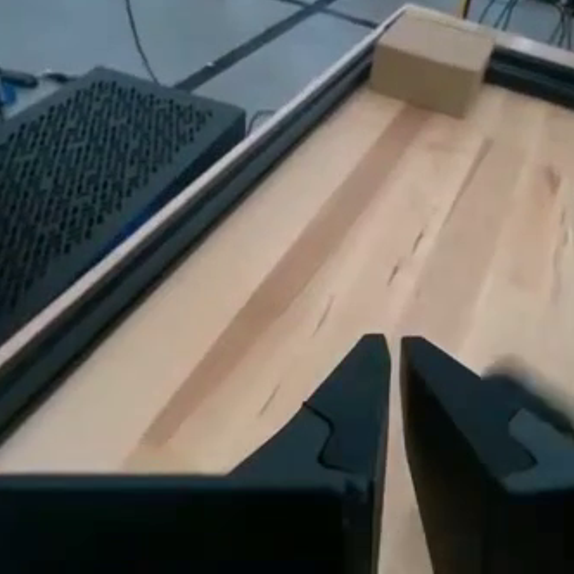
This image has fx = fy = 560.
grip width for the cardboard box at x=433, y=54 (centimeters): 11
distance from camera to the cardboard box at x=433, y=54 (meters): 0.55
